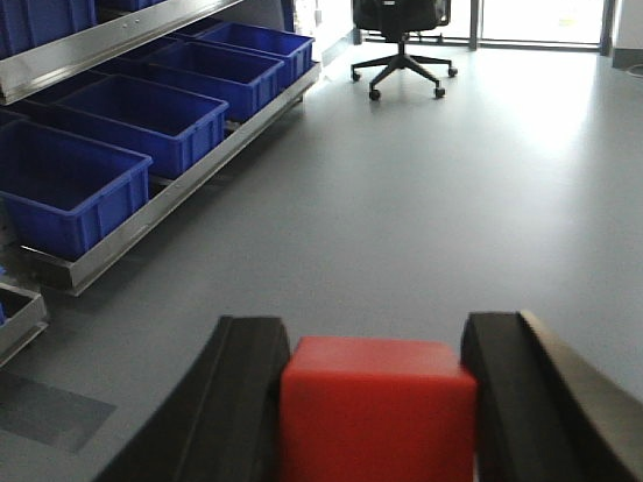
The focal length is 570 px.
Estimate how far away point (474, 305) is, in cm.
164.0
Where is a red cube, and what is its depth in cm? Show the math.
Pixel: (379, 416)
Edge pixels: (278, 415), (474, 415)
Size in the image = 474 - 278 = 196 px
Real size: about 3.2 cm
Depth = focal length * real size / size in the image = 570 * 3.2 / 196 = 9.3 cm
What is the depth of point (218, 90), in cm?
227.6
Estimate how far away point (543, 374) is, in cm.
9.4
